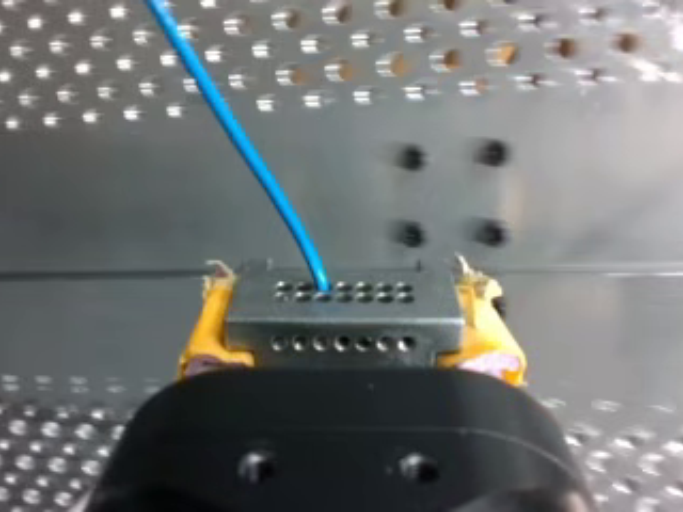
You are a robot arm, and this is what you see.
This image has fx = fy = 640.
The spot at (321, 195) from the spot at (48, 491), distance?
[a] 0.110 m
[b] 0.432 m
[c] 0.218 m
c
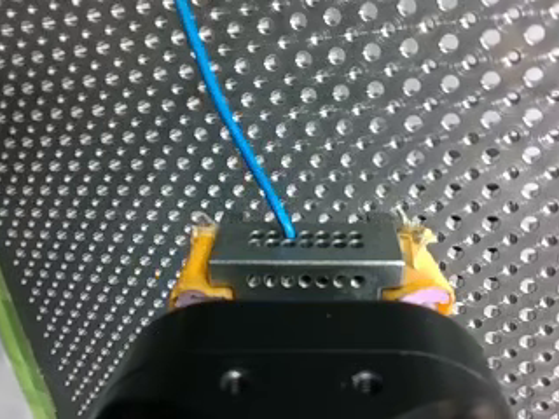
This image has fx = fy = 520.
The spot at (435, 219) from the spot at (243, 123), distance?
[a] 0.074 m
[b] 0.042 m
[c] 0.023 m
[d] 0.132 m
d
